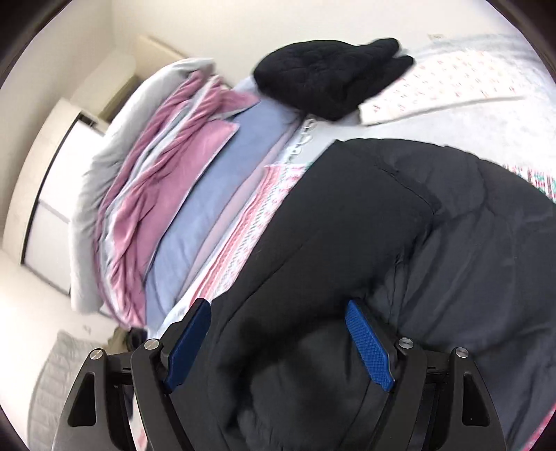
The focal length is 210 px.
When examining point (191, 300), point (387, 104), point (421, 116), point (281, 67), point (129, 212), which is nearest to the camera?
point (421, 116)

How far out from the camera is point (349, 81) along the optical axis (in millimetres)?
313

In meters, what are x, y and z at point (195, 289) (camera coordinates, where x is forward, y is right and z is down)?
(0.515, -0.218, 0.124)

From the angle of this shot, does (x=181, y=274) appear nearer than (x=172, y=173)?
No

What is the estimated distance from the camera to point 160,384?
0.051 meters

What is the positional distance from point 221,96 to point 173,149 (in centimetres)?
17.2

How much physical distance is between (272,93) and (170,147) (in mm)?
265

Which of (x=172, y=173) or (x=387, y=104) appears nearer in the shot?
(x=387, y=104)

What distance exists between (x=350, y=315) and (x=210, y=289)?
16.23 inches

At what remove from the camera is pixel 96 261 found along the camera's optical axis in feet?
1.498

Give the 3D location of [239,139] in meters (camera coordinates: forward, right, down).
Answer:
(0.473, -0.099, -0.247)

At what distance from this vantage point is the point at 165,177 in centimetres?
44.8

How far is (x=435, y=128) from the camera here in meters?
0.204

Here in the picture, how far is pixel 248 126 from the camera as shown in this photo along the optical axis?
466mm

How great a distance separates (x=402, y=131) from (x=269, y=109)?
0.342 meters

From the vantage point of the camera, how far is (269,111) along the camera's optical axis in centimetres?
46.6

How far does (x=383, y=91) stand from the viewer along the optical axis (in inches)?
12.43

